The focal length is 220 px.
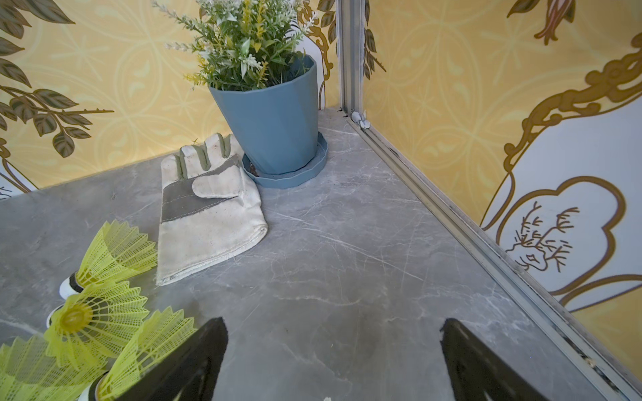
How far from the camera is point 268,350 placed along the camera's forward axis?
0.198 meters

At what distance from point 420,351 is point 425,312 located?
32 mm

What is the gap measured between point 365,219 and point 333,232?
0.044 m

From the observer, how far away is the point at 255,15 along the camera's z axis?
23.2 centimetres

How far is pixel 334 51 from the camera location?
463 mm

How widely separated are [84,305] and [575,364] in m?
0.442

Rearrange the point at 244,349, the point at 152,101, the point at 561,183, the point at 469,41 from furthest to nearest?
the point at 152,101, the point at 469,41, the point at 561,183, the point at 244,349

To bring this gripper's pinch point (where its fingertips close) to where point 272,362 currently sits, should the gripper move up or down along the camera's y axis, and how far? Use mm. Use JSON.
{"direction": "down", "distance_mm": 77}

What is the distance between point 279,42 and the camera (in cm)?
26.5

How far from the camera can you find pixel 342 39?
1.469 ft

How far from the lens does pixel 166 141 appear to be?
440 millimetres

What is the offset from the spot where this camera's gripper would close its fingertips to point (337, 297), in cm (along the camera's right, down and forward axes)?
(0.8, 3.8, 13.0)

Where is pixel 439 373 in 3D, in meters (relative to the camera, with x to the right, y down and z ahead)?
(0.088, 0.127, 0.179)

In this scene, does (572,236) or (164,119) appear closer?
(572,236)

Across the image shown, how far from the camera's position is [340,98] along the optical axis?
0.515m

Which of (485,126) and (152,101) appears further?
(152,101)

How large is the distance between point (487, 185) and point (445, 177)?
6.4 centimetres

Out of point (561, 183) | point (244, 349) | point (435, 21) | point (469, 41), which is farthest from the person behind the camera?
point (435, 21)

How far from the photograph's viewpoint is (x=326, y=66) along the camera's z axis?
47.5 centimetres

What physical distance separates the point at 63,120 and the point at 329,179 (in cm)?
44.3

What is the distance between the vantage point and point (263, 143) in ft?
0.962

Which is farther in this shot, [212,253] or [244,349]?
[212,253]

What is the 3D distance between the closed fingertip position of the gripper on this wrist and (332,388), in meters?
0.120

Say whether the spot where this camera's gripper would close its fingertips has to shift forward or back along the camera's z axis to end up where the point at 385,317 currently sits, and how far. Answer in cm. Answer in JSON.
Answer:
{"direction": "forward", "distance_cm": 11.5}

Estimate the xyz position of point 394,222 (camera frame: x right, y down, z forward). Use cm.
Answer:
(8.3, 2.3, 28.3)

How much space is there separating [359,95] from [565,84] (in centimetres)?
34.5

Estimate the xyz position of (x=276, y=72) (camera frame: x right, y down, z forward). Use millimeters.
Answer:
(-64, -148, 275)
